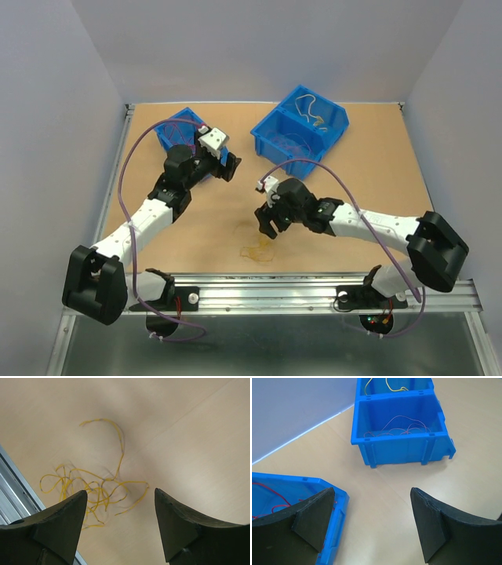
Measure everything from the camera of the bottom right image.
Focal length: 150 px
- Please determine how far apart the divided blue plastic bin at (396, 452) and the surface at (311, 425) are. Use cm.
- roughly 33.3 cm
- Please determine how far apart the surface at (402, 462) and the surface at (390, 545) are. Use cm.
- roughly 20.6 cm
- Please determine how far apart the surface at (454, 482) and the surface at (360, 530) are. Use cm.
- roughly 25.3 cm
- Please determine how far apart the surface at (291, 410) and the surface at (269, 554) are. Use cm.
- roughly 49.2 cm
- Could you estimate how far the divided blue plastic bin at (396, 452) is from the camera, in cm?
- roughly 36.6 cm
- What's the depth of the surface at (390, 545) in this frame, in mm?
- roughly 319 mm
